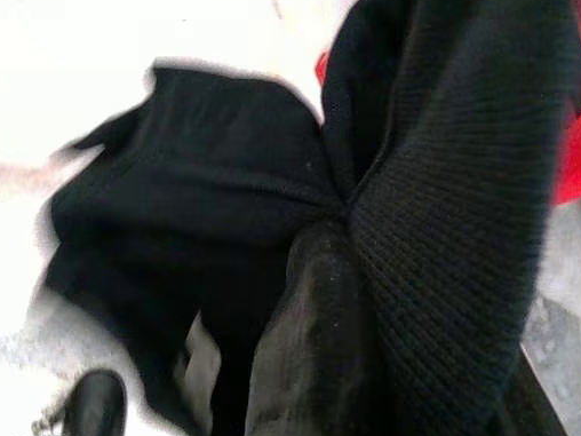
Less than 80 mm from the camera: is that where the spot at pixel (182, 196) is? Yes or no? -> no
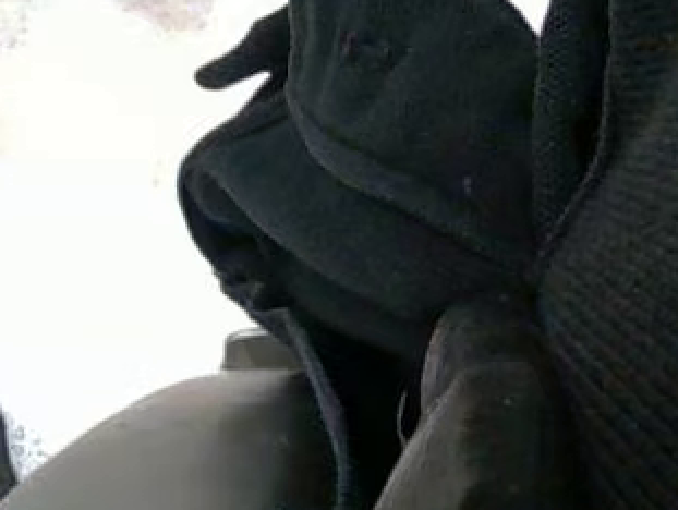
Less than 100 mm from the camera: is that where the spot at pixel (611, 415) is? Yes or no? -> yes
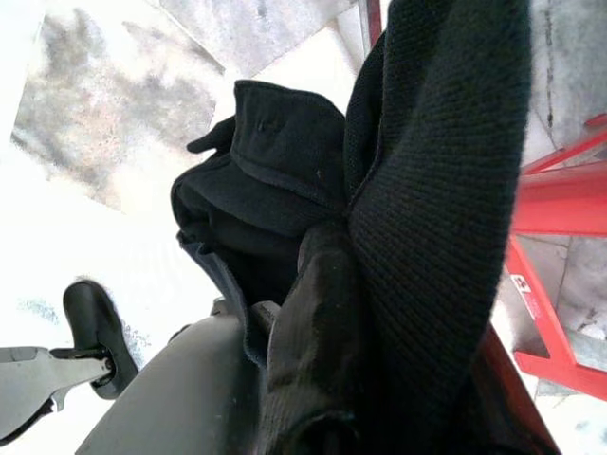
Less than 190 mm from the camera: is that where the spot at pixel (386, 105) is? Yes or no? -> yes
